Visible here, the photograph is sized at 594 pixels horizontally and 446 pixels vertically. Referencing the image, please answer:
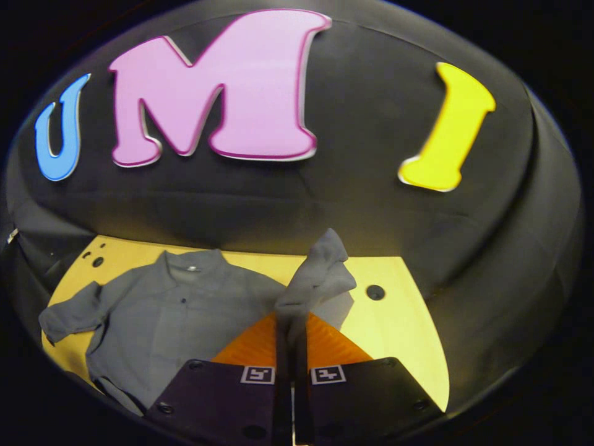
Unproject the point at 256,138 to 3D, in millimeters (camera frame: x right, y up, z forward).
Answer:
(-50, 123, 229)

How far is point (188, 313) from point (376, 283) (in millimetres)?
376

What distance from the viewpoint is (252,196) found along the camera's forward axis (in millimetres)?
319

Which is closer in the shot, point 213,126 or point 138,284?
point 213,126

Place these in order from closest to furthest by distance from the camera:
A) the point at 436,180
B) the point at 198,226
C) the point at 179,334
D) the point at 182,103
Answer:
the point at 182,103 < the point at 179,334 < the point at 436,180 < the point at 198,226

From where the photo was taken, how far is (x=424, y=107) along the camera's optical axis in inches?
7.43

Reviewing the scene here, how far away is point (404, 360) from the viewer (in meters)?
0.218

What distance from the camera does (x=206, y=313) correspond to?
0.279 m

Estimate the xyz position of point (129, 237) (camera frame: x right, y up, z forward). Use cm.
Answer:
(-46.3, -4.2, 40.2)

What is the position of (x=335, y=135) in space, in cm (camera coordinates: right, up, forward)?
(5.2, 13.0, 23.5)

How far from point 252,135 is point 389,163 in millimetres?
205

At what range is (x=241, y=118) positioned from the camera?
0.667 feet

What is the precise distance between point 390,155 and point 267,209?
0.230 meters

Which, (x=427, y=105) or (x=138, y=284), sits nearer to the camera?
(x=427, y=105)

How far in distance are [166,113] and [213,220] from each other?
0.246 m

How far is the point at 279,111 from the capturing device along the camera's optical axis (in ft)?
0.660

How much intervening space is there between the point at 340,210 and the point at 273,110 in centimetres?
22.6

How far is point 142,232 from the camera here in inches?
15.20

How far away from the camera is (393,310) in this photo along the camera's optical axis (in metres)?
0.319

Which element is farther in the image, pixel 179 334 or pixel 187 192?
pixel 187 192

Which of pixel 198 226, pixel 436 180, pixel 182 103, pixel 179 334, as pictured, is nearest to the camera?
pixel 182 103

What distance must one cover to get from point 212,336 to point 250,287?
5.07 inches

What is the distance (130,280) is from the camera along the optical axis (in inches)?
11.32
